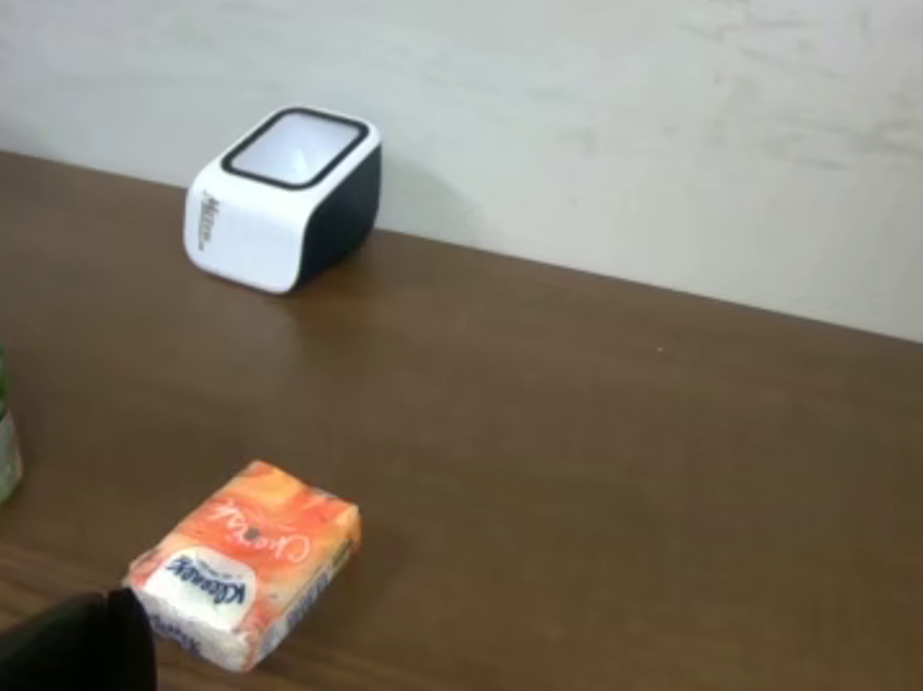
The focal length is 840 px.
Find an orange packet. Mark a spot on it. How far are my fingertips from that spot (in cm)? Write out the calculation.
Where the fingertips would meet: pixel (540, 647), depth ≈ 9.5 cm
Orange packet: pixel (230, 578), depth ≈ 29.2 cm
Forward = object depth - fingertip depth = 29.2 - 9.5 = 19.7 cm
Right of the fingertips ≈ -10.9 cm
Down from the fingertips ≈ 4.9 cm
Distance = √(forward² + right² + down²) = √(19.7² + (-10.9)² + 4.9²) = 23.0 cm
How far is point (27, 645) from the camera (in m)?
0.078
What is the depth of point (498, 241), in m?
0.648
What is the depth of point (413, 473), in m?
0.400
